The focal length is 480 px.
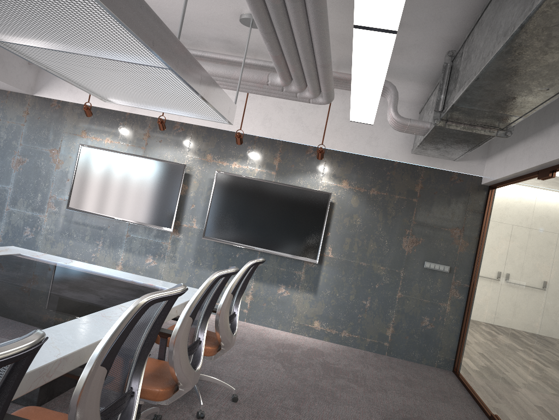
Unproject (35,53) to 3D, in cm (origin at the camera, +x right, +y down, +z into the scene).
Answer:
(-178, -114, 354)

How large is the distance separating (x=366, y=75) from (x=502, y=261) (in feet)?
10.8

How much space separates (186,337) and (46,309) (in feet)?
2.62

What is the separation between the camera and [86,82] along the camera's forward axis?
4234 mm

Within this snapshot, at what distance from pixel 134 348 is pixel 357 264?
4706 mm

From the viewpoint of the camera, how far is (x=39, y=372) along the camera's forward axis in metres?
1.88

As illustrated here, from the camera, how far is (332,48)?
509 cm

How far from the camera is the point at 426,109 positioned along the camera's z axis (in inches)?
225

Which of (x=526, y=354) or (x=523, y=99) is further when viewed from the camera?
(x=526, y=354)

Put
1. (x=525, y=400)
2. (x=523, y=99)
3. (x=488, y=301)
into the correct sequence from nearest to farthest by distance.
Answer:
(x=523, y=99)
(x=525, y=400)
(x=488, y=301)

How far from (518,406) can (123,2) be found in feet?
13.9

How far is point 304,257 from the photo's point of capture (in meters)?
6.42

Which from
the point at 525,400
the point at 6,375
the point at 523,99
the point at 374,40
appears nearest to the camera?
the point at 6,375

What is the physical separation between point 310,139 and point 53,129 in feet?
12.4

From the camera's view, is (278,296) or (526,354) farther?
(278,296)

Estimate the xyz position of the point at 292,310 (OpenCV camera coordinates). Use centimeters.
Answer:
(18, 136, 655)

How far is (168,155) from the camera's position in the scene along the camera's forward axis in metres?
6.87

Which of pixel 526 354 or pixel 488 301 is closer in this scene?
pixel 526 354

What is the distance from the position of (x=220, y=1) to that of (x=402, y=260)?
3.87m

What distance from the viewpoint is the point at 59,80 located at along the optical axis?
7158mm

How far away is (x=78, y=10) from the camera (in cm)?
242

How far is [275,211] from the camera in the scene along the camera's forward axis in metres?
6.51

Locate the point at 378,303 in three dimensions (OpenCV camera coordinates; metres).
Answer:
(1.30, 1.23, 6.40)
